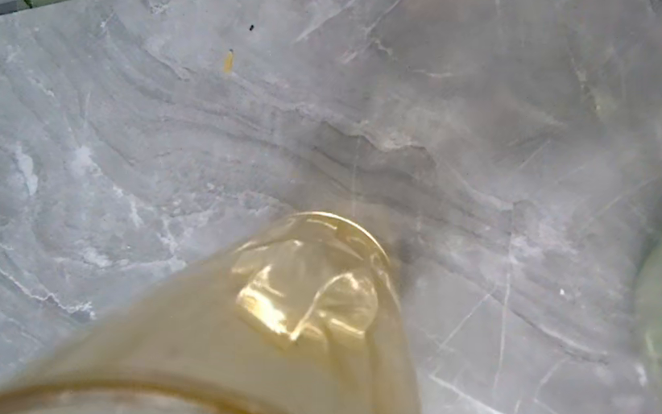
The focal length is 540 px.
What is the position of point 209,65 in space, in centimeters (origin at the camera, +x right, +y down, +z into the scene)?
(-5.1, -6.0, 25.5)

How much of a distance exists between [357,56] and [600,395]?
15.4cm

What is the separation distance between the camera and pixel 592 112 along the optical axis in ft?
0.619

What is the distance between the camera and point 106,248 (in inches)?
10.44

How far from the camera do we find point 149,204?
0.259 metres

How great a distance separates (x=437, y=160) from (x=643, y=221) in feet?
0.257

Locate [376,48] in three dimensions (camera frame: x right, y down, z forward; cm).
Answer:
(2.1, -6.2, 22.4)

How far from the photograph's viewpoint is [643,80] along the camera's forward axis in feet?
0.598

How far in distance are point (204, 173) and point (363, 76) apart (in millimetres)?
81

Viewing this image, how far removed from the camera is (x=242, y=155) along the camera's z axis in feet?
0.799

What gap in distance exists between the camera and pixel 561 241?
189mm

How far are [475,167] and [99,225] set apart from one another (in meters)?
0.172

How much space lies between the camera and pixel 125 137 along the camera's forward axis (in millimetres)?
268

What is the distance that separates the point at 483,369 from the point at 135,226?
0.531 ft

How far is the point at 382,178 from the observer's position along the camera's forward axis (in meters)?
0.218

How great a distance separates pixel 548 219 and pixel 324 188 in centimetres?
9.0

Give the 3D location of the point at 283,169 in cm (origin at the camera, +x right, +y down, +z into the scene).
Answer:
(-1.7, -1.5, 23.5)

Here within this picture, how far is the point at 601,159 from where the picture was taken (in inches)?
7.33
